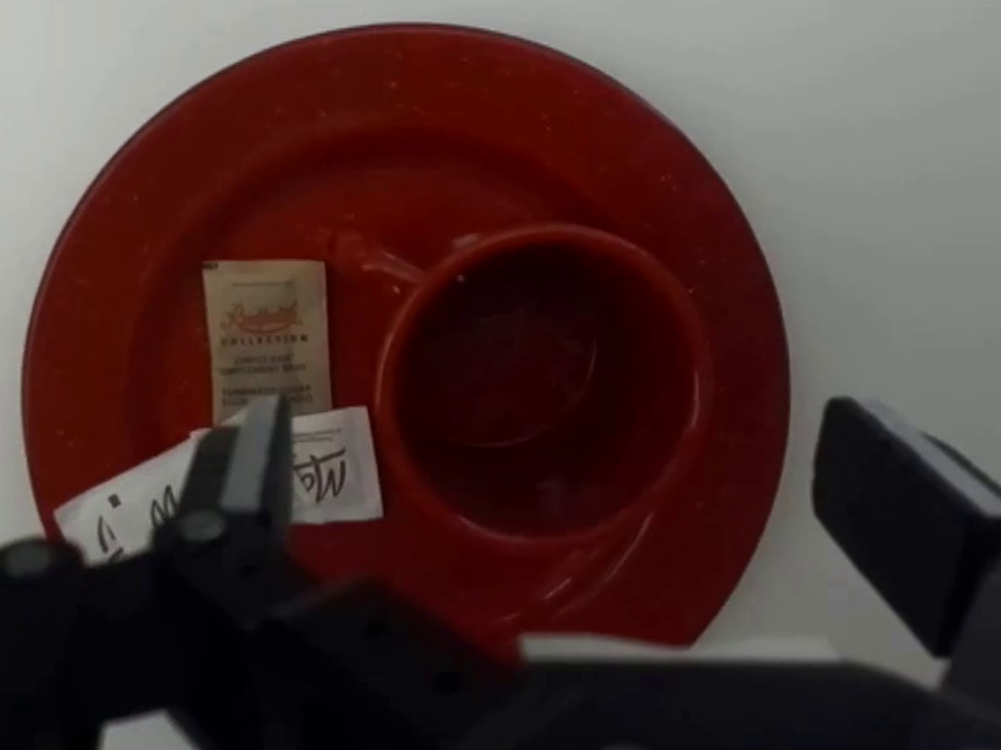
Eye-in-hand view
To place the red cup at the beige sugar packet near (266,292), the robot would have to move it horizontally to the left in the image.
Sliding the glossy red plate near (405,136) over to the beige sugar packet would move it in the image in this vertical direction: down.
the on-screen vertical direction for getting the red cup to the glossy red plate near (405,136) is up
